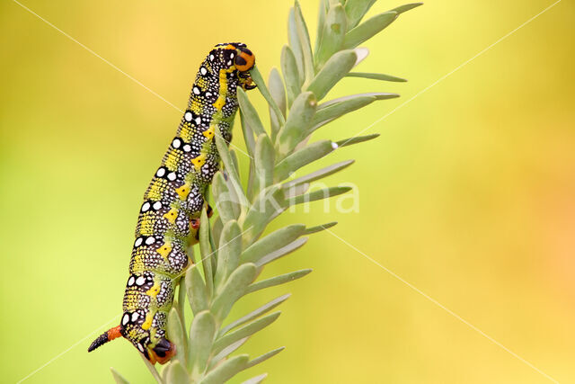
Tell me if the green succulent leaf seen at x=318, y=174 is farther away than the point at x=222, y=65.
no
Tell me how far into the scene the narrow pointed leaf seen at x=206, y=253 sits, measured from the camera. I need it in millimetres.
175 mm
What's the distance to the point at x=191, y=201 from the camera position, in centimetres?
21.9 cm
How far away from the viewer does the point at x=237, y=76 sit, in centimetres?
22.8 cm
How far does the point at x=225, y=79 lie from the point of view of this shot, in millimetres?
228 mm
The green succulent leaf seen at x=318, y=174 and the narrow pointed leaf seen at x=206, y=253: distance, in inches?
1.2 in
